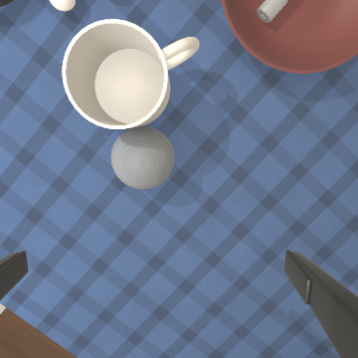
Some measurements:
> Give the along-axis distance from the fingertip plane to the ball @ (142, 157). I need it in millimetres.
180 millimetres.
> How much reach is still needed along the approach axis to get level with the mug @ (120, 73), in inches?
10 inches.
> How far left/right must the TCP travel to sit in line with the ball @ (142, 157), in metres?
0.03 metres to the left.
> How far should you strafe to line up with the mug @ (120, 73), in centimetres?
6 centimetres to the left.
